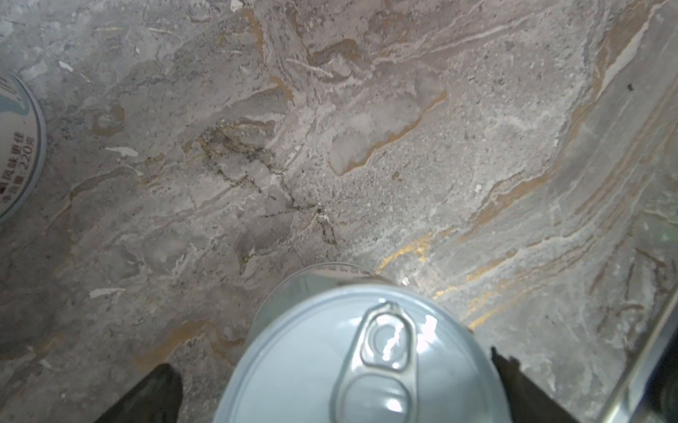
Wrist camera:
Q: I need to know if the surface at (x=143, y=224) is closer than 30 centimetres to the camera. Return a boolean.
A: true
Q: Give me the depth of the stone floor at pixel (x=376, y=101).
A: 15.1 centimetres
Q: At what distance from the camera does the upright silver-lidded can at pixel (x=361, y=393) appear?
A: 7.9 centimetres
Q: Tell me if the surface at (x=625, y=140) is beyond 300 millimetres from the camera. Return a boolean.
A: false
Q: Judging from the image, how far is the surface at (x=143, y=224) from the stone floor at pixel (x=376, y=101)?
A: 11.6 centimetres
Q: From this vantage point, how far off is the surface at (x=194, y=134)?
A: 13.7 centimetres
